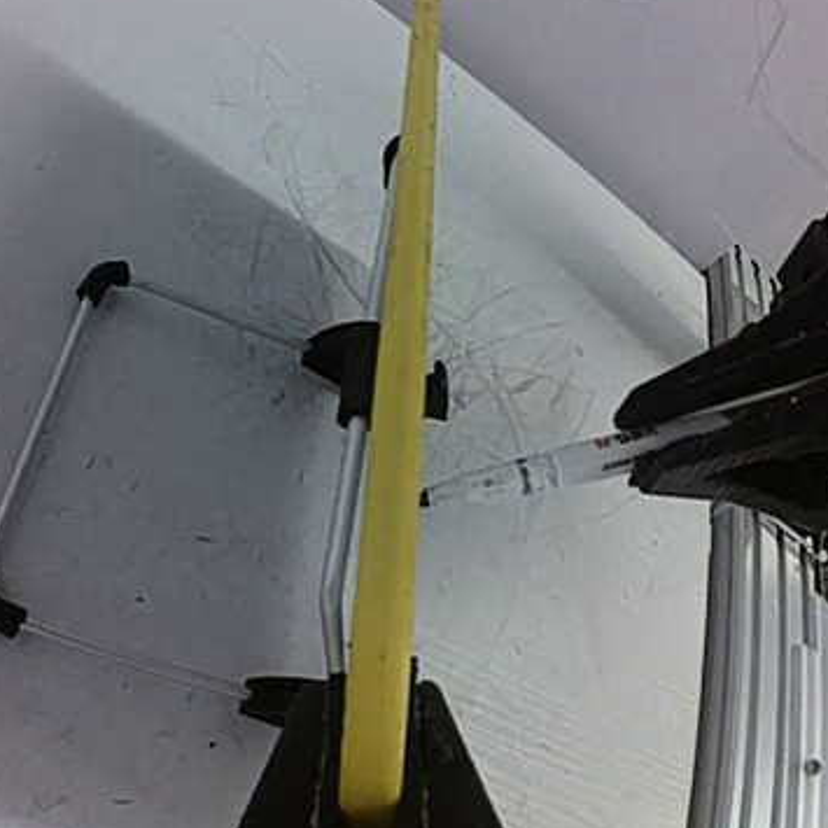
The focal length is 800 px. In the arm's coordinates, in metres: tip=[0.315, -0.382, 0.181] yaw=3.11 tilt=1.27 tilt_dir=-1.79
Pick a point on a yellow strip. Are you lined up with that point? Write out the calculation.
Yellow strip: pixel (393, 483)
Where the gripper would land, going straight down: (82, 810)
Gap right in the picture ≈ -0.015 m (measured in the arm's xy plane; from this camera angle, the point appears right of the landing spot)
Gap up in the picture ≈ 0.017 m
Picture right, in the arm's axes = (cos(yaw), sin(yaw)) = (cos(3.11), sin(3.11)) = (-1.000, 0.032)
Picture up, in the arm's axes = (-sin(yaw), cos(yaw)) = (-0.032, -1.000)
Move = gap right × picture right + gap up × picture up = -0.015 × (-1.000, 0.032) + 0.017 × (-0.032, -1.000) = (0.014, -0.017) m
Target = tip + move = (0.315, -0.382) + (0.014, -0.017) = (0.329, -0.399) m
Distance to move = √(0.014² + (-0.017)²) = 0.022 m
Lined up (within 0.02 m)? 0.022 ≥ 0.02, so no
